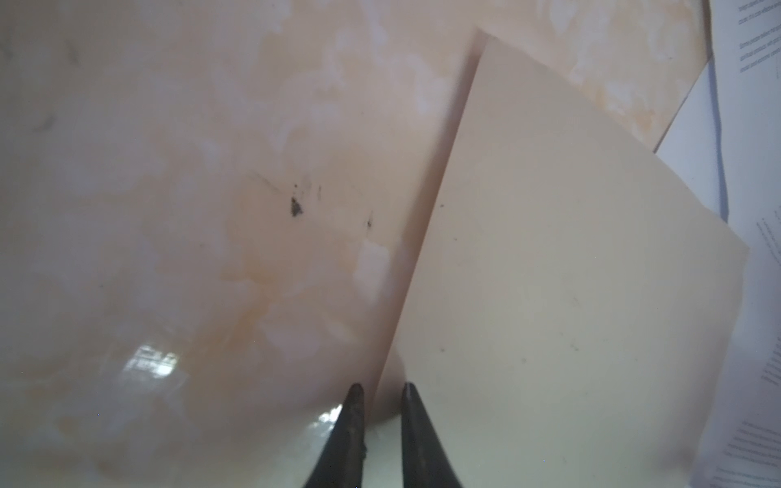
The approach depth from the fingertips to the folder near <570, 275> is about 1.7 inches.
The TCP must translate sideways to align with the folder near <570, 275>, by 3.4 inches right.
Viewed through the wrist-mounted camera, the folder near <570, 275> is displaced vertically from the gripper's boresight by 0.8 inches up.
